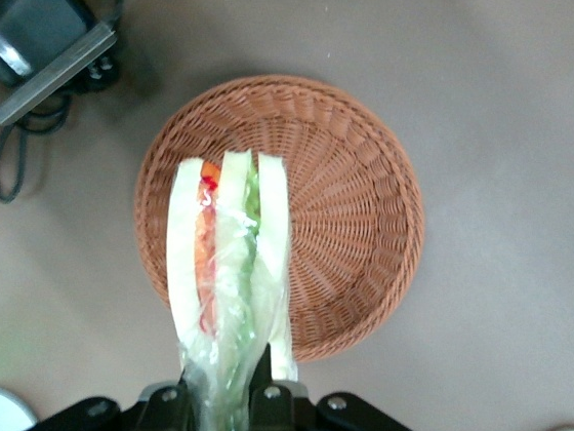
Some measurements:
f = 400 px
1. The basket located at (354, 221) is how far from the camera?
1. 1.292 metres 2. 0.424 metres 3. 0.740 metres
2
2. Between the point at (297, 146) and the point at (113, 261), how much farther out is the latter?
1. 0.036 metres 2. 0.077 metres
2
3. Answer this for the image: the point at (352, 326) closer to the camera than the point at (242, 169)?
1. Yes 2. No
2
